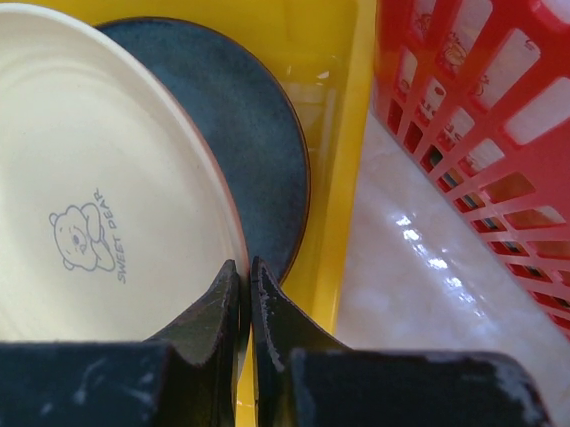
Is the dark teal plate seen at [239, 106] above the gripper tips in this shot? Yes.
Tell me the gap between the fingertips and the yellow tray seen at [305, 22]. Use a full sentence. The gap from the gripper tips to the yellow tray is around 14.8 cm.
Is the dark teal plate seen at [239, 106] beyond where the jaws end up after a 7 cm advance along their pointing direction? yes
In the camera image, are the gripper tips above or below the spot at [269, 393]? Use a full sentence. In the camera image, the gripper tips are above the spot at [269, 393].
